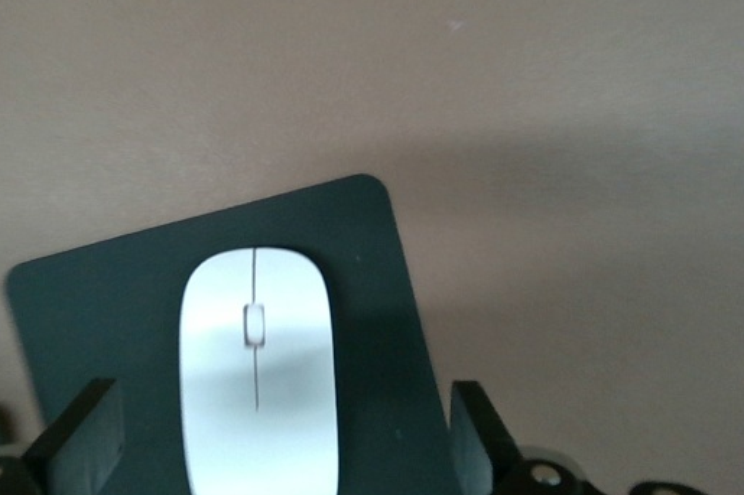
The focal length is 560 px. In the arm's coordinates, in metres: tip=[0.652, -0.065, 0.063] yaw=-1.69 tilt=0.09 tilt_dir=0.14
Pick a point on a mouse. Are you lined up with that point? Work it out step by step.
Mouse: pixel (256, 362)
Spot straight below the gripper: (295, 371)
Offset right in the picture ~ -0.014 m
Offset up in the picture ~ 0.003 m
Picture right, in the arm's axes = (cos(yaw), sin(yaw)) = (cos(-1.69), sin(-1.69)) = (-0.119, -0.993)
Picture up, in the arm's axes = (-sin(yaw), cos(yaw)) = (0.993, -0.119)
Move = offset right * picture right + offset up * picture up = -0.014 * (-0.119, -0.993) + 0.003 * (0.993, -0.119) = (0.005, 0.014) m
New position = tip + move = (0.652, -0.065) + (0.005, 0.014) = (0.657, -0.051) m
Length of the move = sqrt(0.005**2 + 0.014**2) = 0.015 m
Lined up (within 0.02 m)? 0.015 < 0.02, so yes
